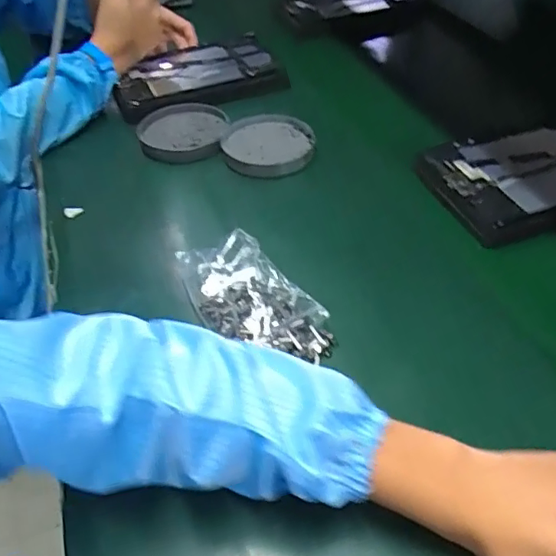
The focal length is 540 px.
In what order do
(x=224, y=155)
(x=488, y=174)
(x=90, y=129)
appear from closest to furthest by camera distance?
(x=488, y=174) → (x=224, y=155) → (x=90, y=129)

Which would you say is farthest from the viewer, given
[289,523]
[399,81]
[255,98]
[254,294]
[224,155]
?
[399,81]

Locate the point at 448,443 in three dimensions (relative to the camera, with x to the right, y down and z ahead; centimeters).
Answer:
(10.5, 10.2, 33.4)

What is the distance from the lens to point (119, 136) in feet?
2.399

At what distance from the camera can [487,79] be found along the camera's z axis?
1327 millimetres

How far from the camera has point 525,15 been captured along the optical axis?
123.8cm

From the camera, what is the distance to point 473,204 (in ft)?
1.885

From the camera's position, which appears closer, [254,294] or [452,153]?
[254,294]

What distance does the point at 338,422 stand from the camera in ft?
1.059

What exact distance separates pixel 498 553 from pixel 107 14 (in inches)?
32.76

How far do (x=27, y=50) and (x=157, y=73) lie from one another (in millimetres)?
391

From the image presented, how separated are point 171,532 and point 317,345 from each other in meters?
0.180

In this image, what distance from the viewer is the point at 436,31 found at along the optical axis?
121.6 cm

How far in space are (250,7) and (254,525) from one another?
115.4 cm

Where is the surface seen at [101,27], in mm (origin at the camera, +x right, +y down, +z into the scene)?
(-273, -387, 837)

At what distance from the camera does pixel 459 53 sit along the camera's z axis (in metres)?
1.293

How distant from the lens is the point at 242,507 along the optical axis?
0.356 metres

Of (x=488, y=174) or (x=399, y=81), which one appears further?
(x=399, y=81)

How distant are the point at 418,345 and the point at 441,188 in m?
0.172

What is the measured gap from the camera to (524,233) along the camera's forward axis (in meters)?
0.556

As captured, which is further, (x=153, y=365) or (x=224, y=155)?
(x=224, y=155)

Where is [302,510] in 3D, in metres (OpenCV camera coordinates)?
(0.016, 0.151, 0.353)

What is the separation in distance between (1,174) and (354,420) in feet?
1.868
